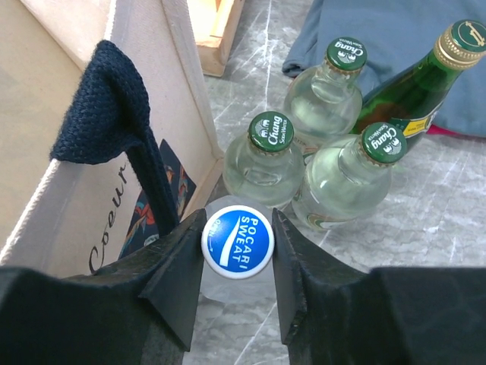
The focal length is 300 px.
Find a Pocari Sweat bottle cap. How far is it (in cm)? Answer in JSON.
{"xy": [238, 239], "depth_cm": 12.1}
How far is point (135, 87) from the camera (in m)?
0.086
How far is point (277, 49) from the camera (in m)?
0.398
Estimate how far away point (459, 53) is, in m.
0.179
